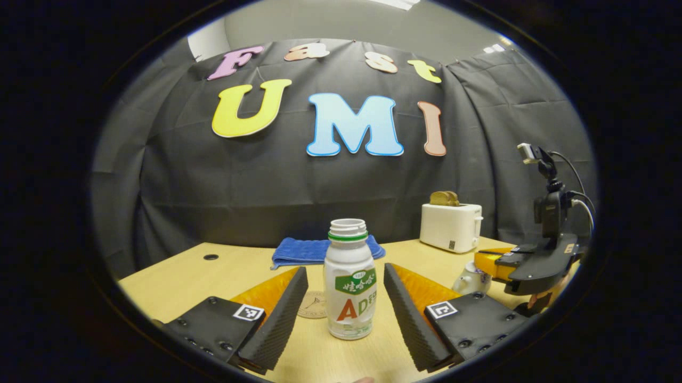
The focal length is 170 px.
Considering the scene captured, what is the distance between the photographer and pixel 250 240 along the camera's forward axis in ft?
1.92

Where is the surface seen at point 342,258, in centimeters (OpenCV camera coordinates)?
(0.1, 7.1, 15.5)

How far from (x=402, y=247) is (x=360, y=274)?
0.51 meters

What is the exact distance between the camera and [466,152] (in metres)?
0.72

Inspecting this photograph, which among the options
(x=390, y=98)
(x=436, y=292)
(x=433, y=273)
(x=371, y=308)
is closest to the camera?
(x=436, y=292)

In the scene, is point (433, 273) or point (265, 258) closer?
point (433, 273)

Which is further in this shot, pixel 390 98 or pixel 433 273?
pixel 390 98

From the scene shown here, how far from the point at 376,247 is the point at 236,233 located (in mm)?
546

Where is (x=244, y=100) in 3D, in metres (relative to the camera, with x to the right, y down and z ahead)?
(-0.443, -0.489, 0.573)

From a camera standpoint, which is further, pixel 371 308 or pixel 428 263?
pixel 428 263

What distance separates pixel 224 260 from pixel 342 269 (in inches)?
20.38

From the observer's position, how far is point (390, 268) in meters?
0.13

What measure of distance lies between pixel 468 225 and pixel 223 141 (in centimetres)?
100.1

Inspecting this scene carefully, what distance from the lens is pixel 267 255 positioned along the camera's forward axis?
530 millimetres

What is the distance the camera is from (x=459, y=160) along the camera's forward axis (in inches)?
28.00

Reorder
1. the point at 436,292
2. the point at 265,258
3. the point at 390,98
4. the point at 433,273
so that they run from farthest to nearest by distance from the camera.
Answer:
the point at 390,98
the point at 265,258
the point at 433,273
the point at 436,292

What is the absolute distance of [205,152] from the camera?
1.837 feet

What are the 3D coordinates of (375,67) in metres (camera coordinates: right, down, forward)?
(0.180, -0.771, 0.648)

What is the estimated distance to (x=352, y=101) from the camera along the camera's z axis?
24.63 inches

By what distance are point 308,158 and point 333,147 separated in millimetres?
104

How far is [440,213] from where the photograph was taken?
1.750ft

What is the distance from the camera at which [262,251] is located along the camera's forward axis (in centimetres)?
56.0

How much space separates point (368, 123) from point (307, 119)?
0.806ft
